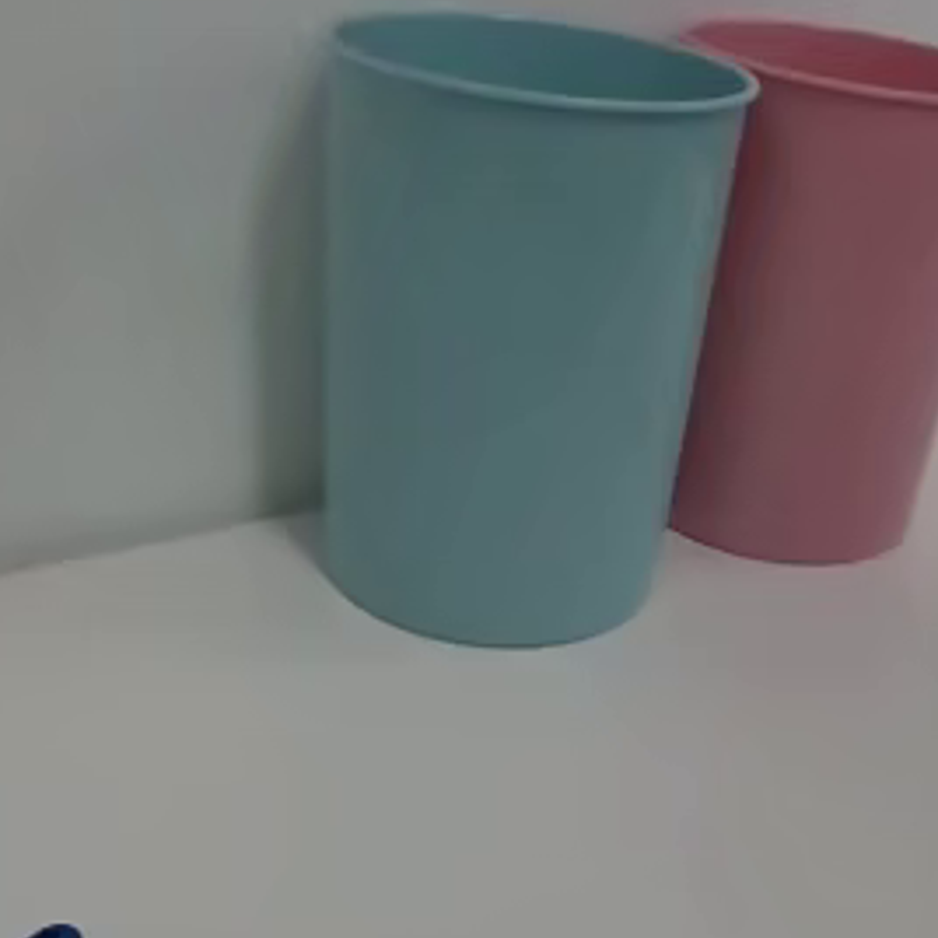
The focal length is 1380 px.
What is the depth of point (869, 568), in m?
0.672
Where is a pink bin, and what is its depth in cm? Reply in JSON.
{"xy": [866, 204], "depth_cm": 57.6}
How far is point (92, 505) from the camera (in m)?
0.589
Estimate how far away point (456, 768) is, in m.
0.502
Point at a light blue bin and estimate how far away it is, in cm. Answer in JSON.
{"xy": [516, 274], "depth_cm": 48.9}
